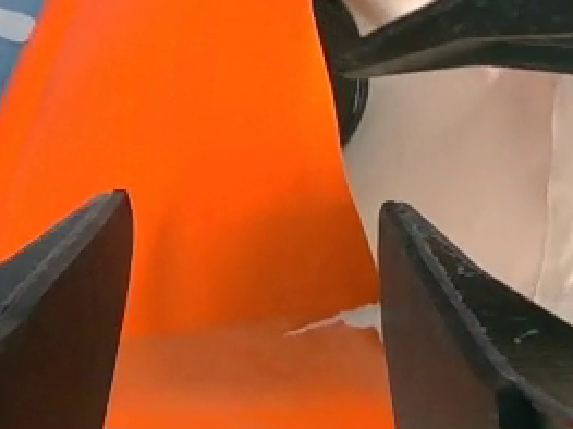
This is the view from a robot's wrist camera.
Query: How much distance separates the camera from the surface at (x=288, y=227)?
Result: 163 millimetres from the camera.
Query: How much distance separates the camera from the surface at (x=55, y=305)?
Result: 105 millimetres from the camera.
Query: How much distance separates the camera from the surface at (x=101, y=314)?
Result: 130 millimetres from the camera.
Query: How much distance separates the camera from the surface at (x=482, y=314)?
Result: 96 millimetres from the camera.
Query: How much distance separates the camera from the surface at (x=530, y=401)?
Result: 68 millimetres from the camera.
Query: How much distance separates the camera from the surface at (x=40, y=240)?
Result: 121 millimetres from the camera.
